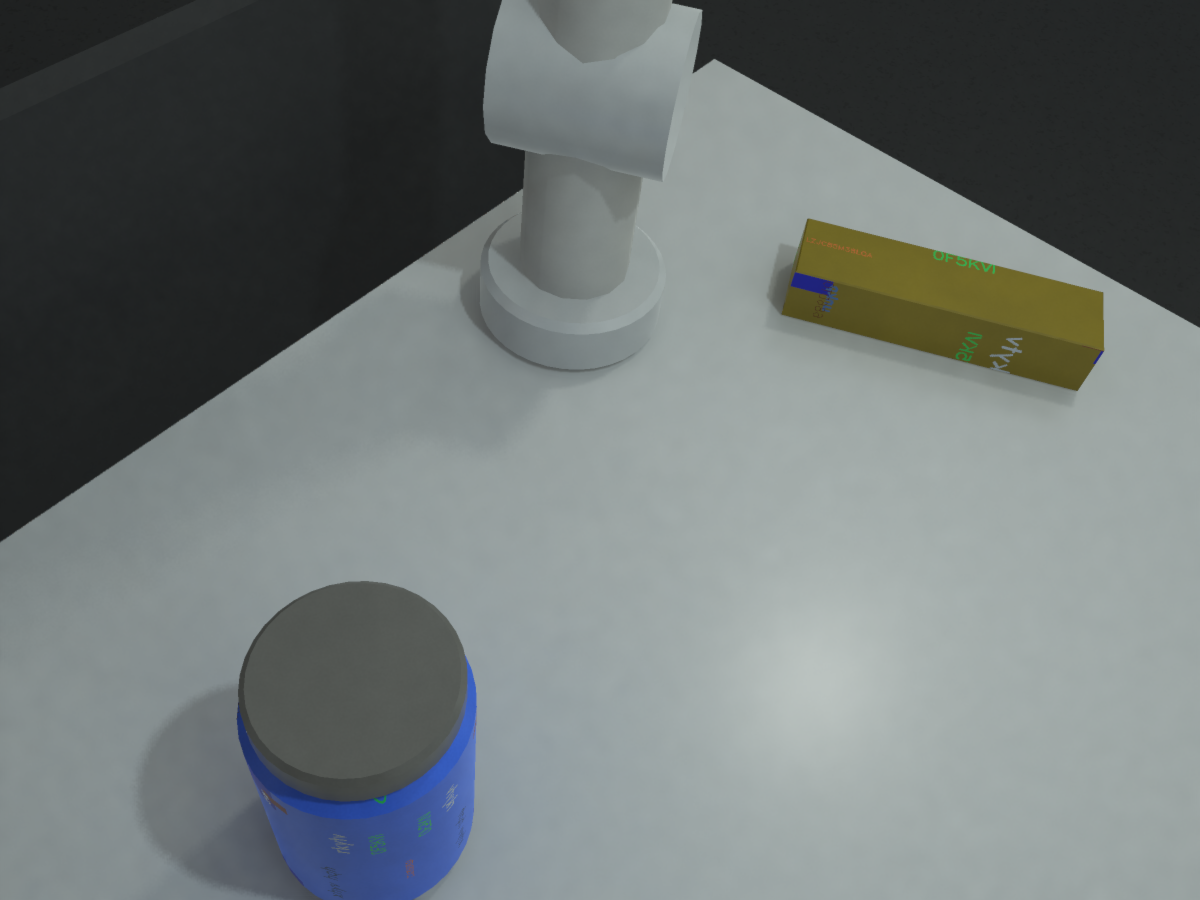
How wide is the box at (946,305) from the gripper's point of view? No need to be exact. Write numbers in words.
fifty-six millimetres
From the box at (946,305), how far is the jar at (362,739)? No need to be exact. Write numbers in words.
four hundred eight millimetres
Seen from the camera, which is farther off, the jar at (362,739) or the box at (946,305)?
the box
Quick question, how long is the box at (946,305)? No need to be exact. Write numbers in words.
one hundred sixty-nine millimetres
